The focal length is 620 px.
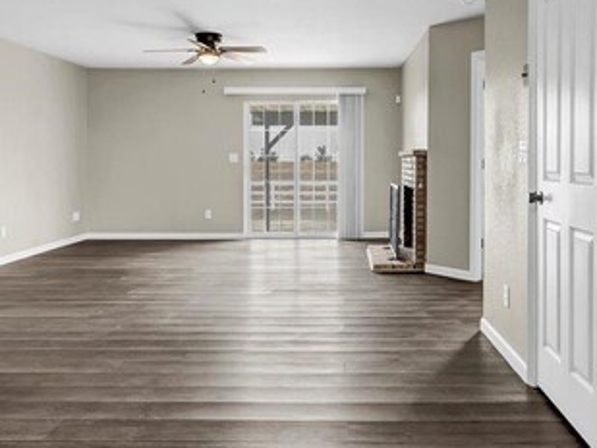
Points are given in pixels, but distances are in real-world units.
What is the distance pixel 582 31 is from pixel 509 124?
114cm

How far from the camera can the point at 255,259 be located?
7290 millimetres

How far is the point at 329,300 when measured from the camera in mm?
5179

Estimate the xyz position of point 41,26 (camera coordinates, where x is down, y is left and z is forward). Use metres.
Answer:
(-1.95, 2.50, 6.10)

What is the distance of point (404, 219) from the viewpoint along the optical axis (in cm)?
688

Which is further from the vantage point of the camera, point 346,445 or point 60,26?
point 60,26

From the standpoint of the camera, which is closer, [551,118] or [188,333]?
[551,118]

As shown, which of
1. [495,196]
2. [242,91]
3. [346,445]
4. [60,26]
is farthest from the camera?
[242,91]

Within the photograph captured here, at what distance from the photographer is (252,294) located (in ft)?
17.9

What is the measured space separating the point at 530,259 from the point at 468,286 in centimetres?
262

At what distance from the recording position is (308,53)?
7.44 m

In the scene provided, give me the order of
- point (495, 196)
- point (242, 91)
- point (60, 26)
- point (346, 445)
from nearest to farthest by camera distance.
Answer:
point (346, 445)
point (495, 196)
point (60, 26)
point (242, 91)

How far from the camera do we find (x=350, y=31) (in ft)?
20.4

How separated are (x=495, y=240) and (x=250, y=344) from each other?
1663 mm

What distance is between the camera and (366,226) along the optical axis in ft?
29.3

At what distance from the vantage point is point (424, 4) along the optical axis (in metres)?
5.09

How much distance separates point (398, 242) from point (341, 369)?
3478 millimetres

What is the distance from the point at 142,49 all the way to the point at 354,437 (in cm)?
586

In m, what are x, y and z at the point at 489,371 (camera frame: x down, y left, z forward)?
(0.80, -1.05, 3.39)

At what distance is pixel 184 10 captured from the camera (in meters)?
5.40

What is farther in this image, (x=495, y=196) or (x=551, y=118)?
(x=495, y=196)

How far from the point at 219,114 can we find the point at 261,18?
3346 mm

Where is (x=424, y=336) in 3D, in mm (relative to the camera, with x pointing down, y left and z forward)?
(731, -831, 4085)
